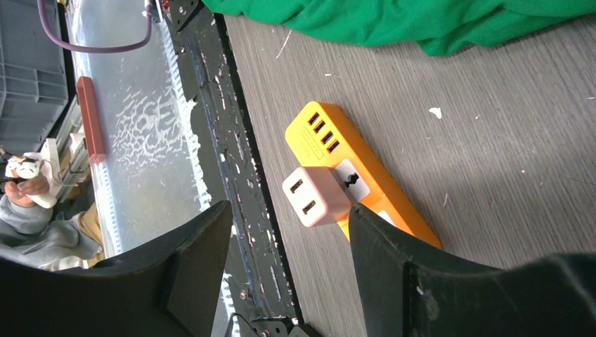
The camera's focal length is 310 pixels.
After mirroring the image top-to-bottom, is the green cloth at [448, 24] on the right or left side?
right
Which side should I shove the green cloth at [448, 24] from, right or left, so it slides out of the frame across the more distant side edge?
right
